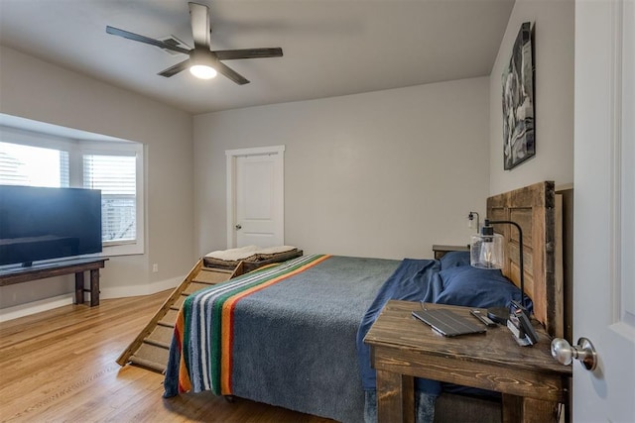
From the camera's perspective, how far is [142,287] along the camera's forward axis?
4133 millimetres

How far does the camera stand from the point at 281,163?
13.9ft

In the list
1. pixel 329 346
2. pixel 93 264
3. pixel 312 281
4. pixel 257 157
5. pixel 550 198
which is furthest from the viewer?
pixel 257 157

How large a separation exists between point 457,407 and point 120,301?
158 inches

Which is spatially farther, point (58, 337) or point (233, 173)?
point (233, 173)

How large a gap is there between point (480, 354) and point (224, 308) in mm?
1356

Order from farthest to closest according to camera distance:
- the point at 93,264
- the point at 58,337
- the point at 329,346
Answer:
the point at 93,264
the point at 58,337
the point at 329,346

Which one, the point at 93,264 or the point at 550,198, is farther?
the point at 93,264

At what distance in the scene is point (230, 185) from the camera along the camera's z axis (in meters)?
4.55

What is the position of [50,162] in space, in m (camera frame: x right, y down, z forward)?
(-3.20, -0.58, 3.62)

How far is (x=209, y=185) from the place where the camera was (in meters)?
4.72

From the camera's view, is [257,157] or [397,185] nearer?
[397,185]

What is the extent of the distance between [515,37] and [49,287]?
17.1 feet

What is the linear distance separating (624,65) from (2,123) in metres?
4.61

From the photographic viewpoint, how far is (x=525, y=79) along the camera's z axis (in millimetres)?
1760

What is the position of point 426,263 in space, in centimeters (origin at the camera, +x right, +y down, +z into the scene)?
(102, 48, 283)

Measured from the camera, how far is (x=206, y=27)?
7.06 ft

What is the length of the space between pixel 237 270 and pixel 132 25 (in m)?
2.24

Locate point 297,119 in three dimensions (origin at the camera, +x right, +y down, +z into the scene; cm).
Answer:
(-28, -127, 414)

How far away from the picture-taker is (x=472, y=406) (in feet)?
4.19

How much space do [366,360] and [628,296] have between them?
1108 mm

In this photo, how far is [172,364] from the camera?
1923mm

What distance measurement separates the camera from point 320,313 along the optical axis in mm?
1656
